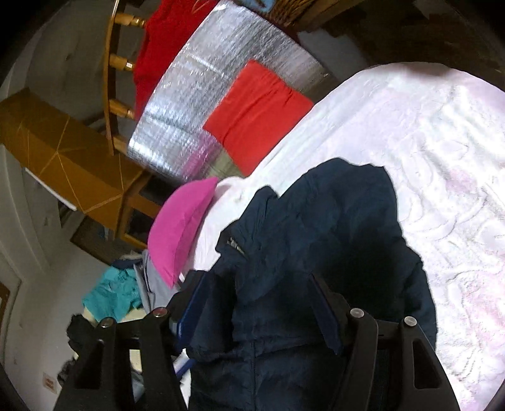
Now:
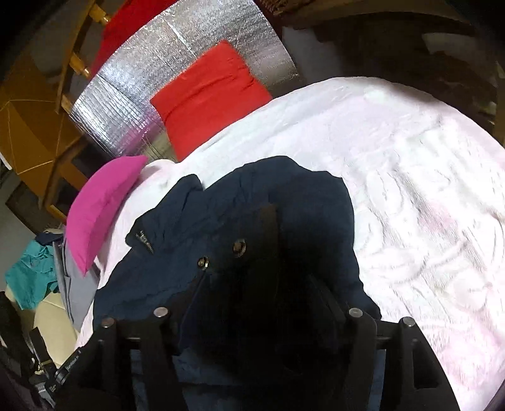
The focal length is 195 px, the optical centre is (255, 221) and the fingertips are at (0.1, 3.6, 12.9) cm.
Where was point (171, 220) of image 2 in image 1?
[257, 225]
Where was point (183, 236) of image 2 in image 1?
[269, 234]
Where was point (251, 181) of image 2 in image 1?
[316, 183]
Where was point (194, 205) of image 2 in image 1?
[275, 209]
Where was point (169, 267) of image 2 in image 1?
[262, 261]
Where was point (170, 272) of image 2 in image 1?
[264, 264]
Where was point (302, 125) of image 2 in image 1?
[345, 127]
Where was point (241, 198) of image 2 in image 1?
[311, 197]
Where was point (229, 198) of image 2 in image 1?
[302, 199]
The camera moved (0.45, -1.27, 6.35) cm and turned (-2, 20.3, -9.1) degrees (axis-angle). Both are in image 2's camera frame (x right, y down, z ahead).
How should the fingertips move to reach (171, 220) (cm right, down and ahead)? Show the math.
Same point in image 1: (257, 225)
Lens distortion: too large to triangulate
Depth ≈ 27.4 cm
Right of the camera ≈ -12.6 cm
Down from the camera ≈ -0.1 cm
Offset = (right, down, depth) − fingertips = (-12.6, -0.1, 27.4) − (0.1, 3.6, 12.9) = (-12.7, -3.7, 14.5) cm
Between the fingers? no
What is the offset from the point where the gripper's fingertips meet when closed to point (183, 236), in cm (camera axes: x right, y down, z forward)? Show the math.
Same point in image 1: (269, 234)
Lens distortion: too large to triangulate
Depth ≈ 24.5 cm
Right of the camera ≈ -9.6 cm
Down from the camera ≈ 1.9 cm
Offset = (right, down, depth) − fingertips = (-9.6, 1.9, 24.5) − (0.1, 3.6, 12.9) = (-9.7, -1.7, 11.6) cm
Between the fingers? no
